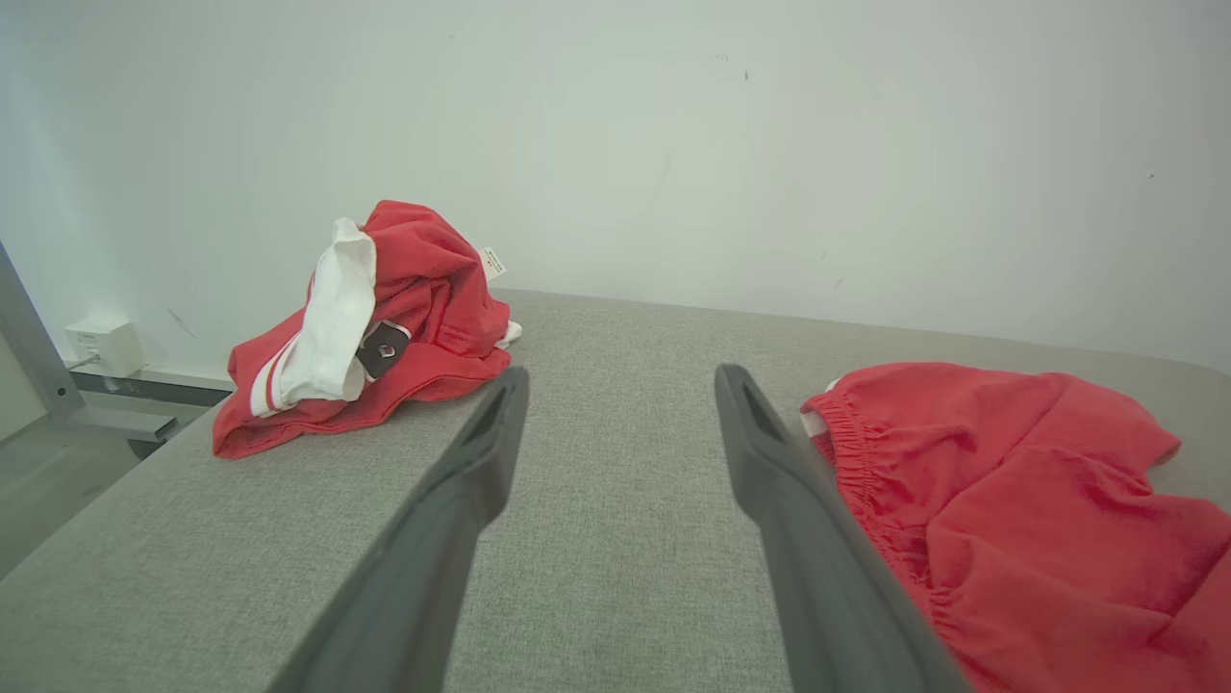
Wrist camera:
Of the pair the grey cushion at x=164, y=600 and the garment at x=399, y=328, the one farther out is the garment.
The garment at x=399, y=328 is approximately 11cm in width.
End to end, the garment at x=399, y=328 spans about 17cm.
